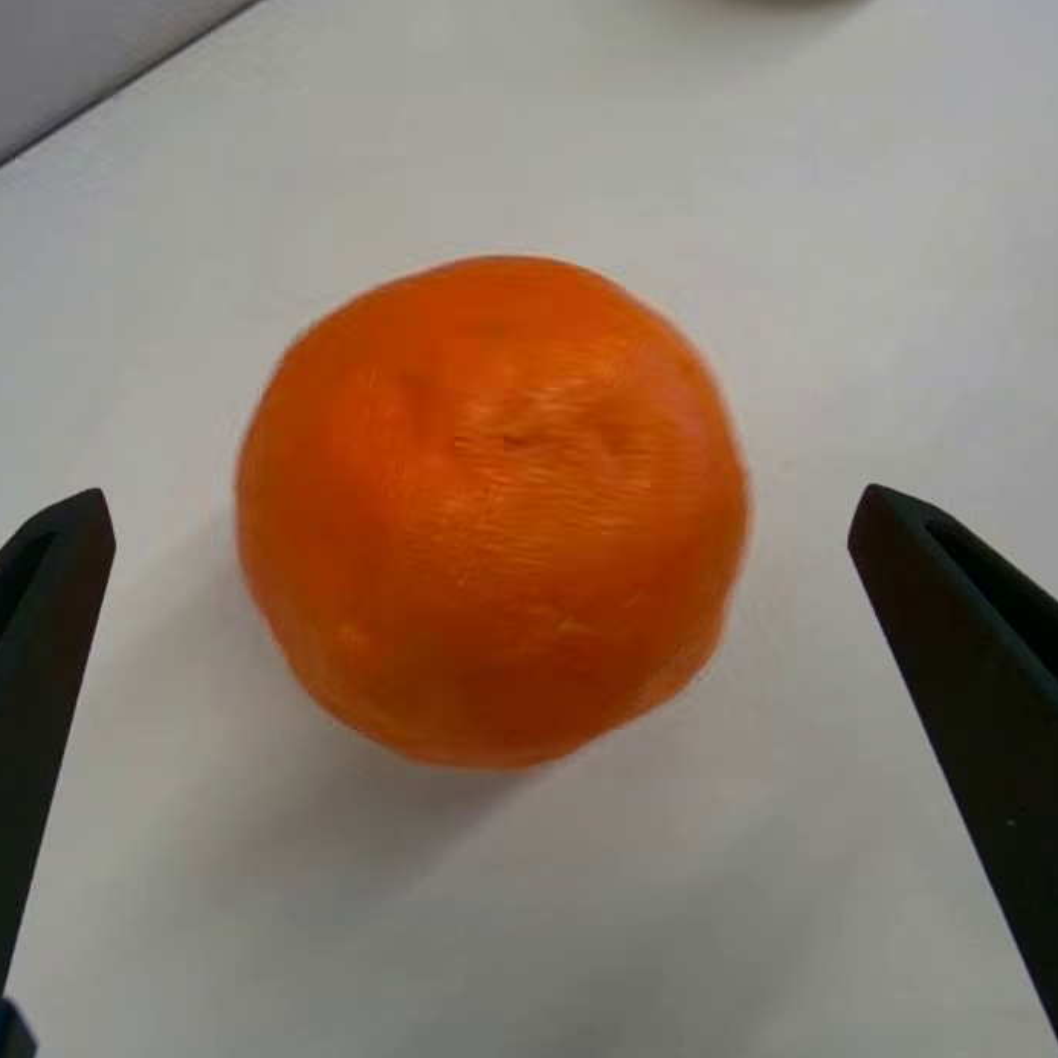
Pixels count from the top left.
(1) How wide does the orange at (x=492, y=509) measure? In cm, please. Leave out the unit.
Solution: 7.1
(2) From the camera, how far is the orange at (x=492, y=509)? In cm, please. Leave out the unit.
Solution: 12.0
